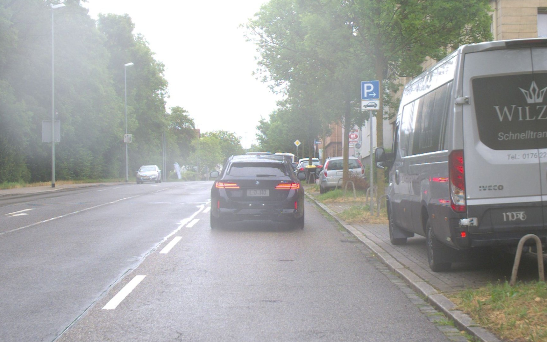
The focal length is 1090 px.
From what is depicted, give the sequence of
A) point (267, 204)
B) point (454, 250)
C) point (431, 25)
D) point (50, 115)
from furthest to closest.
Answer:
point (50, 115)
point (431, 25)
point (267, 204)
point (454, 250)

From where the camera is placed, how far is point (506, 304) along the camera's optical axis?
996 cm

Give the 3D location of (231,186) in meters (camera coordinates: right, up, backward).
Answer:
(-0.81, -0.29, -20.93)

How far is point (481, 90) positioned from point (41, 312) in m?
5.21

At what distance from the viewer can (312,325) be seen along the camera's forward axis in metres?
9.88

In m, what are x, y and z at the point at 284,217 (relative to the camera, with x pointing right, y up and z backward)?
(0.20, -0.89, -20.87)

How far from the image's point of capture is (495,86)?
38.8 feet

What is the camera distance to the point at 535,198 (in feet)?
38.7

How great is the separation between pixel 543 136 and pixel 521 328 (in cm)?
340

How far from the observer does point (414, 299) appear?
1175cm

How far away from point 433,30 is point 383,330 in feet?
60.8

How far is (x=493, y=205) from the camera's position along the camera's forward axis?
11832mm

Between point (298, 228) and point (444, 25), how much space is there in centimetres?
669

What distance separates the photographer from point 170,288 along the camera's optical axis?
12128mm

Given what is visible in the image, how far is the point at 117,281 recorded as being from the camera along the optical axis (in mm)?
12610

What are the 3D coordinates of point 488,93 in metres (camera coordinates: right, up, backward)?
(2.34, 0.83, -11.87)

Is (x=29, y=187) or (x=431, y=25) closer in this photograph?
(x=431, y=25)

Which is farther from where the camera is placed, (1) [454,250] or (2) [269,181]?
(2) [269,181]

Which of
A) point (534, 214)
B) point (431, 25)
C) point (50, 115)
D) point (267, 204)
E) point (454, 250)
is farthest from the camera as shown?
point (50, 115)

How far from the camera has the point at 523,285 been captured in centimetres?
1125

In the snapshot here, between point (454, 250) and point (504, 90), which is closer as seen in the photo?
point (504, 90)

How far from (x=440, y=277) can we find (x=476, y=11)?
1458cm

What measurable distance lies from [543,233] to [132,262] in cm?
579
